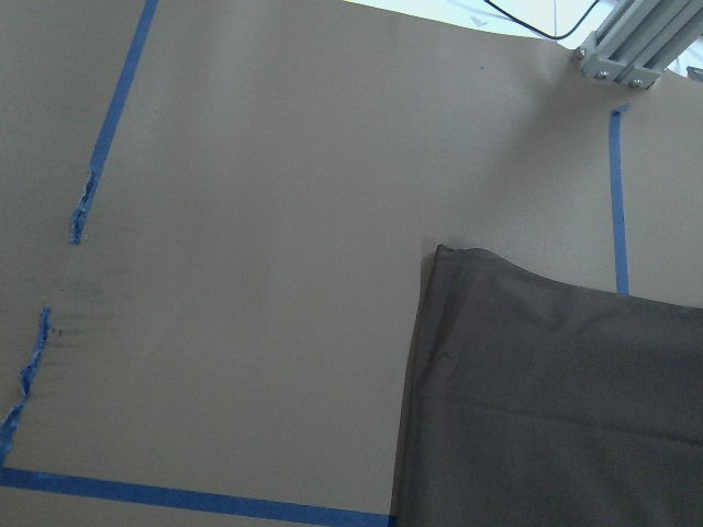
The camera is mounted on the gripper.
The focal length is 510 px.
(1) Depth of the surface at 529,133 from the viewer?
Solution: Roughly 42.9 centimetres.
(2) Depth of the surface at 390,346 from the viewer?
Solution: Roughly 35.2 centimetres.
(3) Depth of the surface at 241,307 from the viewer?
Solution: Roughly 34.5 centimetres.
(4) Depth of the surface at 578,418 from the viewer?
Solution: Roughly 35.5 centimetres.
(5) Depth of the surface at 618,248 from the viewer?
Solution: Roughly 40.6 centimetres.
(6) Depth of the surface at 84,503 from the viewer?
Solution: Roughly 29.4 centimetres.
